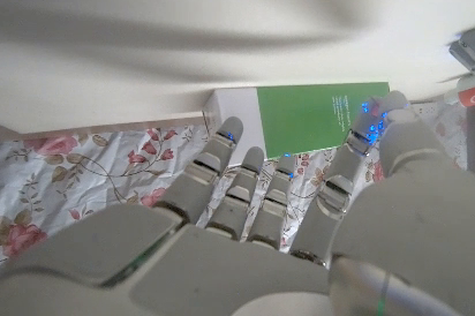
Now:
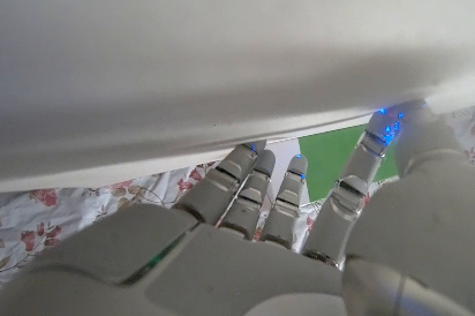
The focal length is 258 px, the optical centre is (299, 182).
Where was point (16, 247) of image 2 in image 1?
out of view
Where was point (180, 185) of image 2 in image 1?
[130, 157]
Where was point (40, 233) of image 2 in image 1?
out of view
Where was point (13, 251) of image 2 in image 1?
out of view
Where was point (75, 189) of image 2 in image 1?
out of view
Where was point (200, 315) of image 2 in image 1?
moved
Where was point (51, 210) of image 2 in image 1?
out of view
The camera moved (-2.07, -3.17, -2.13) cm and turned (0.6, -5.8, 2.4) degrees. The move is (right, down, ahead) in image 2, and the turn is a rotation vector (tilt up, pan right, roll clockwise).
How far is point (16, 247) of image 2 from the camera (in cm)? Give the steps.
Match in image 1: out of view, so can't triangulate
Estimated depth ≈ 43.0 cm
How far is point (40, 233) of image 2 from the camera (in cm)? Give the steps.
Match in image 1: out of view, so can't triangulate
Estimated depth ≈ 44.1 cm
